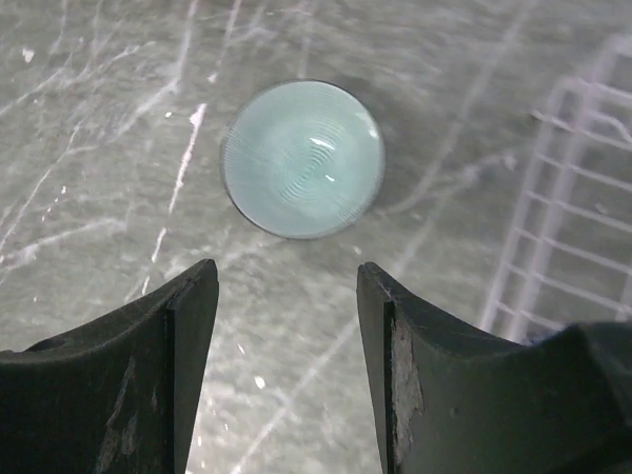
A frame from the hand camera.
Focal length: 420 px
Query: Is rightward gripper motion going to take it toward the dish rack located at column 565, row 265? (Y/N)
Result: Y
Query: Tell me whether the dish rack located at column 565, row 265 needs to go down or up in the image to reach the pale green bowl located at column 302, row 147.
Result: up
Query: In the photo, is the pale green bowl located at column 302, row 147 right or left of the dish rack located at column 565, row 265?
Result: left
